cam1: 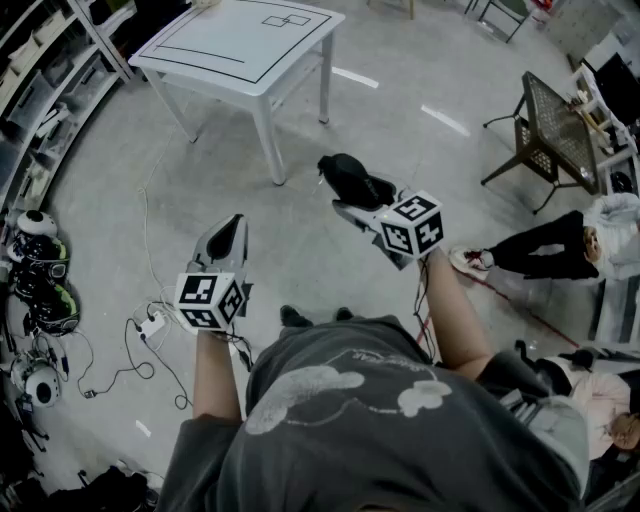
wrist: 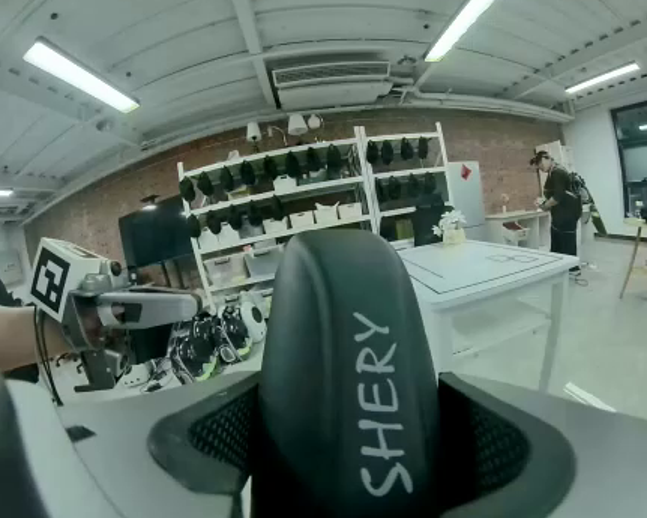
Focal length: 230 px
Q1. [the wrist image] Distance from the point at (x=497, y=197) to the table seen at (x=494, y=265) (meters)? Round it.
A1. 3.5

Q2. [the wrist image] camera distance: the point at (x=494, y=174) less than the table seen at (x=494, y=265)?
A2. No.

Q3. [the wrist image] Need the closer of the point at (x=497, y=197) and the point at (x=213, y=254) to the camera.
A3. point at (x=213, y=254)

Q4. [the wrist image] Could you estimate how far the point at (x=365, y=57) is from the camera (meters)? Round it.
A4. 2.1

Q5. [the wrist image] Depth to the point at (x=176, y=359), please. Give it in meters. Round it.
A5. 1.6

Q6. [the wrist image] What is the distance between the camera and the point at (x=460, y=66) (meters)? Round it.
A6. 2.2

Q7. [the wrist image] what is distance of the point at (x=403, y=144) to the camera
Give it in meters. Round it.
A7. 2.3

